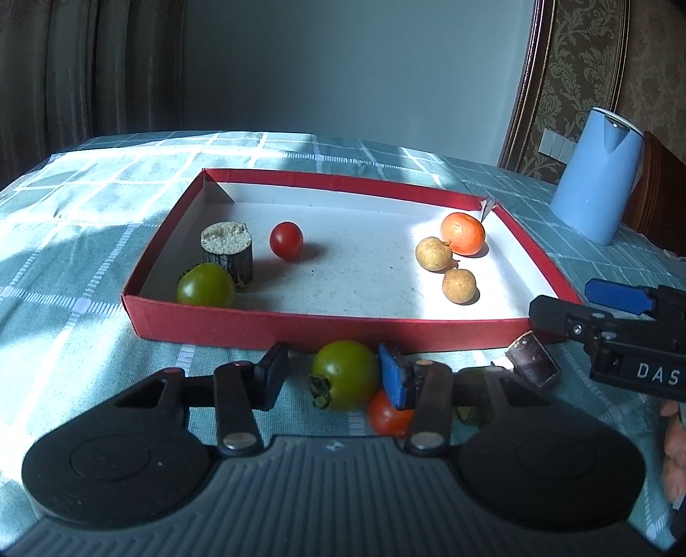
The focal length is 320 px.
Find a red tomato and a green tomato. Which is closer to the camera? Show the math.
Red tomato: pixel (287, 236), depth: about 22.6 cm
Green tomato: pixel (208, 283), depth: about 16.2 cm
Compare the depths: 16.2 < 22.6
Answer: green tomato
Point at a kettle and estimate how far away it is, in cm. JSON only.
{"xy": [596, 182], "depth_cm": 39.5}
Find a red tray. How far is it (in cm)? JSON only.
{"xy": [358, 283], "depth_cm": 23.1}
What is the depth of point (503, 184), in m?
0.55
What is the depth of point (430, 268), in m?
0.25
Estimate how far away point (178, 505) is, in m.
0.04
